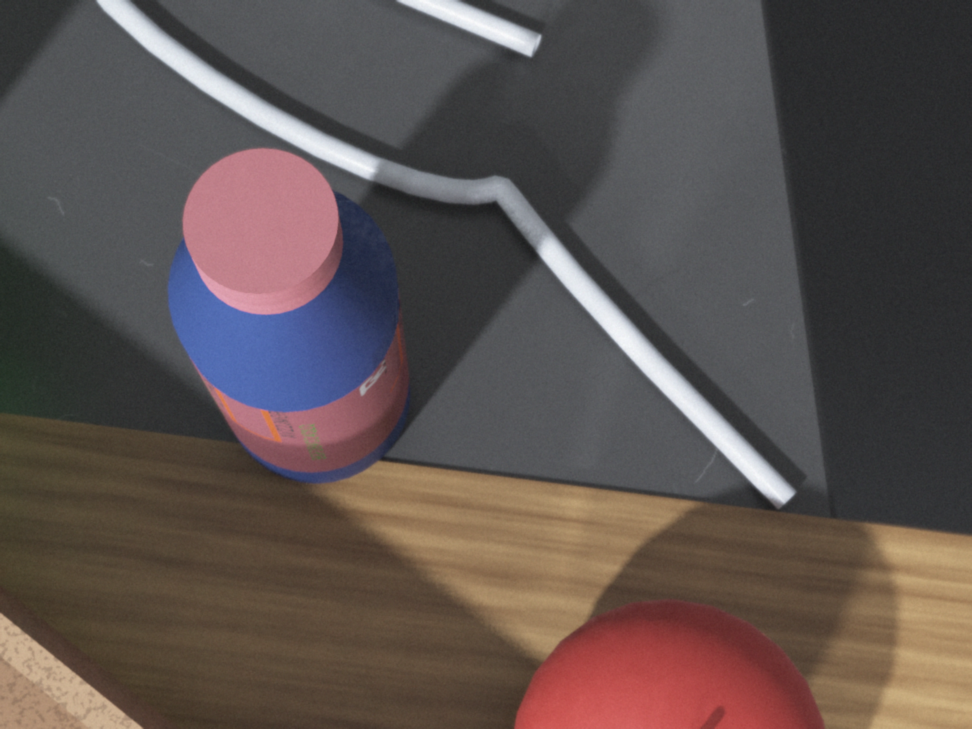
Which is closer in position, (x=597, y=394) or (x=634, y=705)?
(x=634, y=705)

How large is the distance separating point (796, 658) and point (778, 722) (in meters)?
0.07

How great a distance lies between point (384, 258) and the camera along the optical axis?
0.35m

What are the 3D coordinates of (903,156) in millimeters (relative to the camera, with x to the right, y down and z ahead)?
(299, -149, 1164)

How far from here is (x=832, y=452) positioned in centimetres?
110.4

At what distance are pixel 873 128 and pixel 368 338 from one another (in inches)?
35.16

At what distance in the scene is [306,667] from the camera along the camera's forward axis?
1.384ft

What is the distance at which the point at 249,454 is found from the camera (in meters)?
0.44

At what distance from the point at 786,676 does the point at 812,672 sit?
0.06m

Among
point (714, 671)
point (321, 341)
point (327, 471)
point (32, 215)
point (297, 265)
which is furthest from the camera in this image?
point (32, 215)

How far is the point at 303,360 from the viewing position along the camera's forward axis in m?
0.34

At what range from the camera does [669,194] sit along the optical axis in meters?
0.46

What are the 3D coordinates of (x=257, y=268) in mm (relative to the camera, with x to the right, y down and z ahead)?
(-44, -18, 311)

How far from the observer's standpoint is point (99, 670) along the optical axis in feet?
1.33

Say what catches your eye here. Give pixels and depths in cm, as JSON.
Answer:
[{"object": "bottle", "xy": [292, 316], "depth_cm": 32.8}]

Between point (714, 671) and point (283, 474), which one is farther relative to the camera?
point (283, 474)

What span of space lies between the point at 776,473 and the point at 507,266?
3.69 inches

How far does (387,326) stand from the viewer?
35.1 centimetres
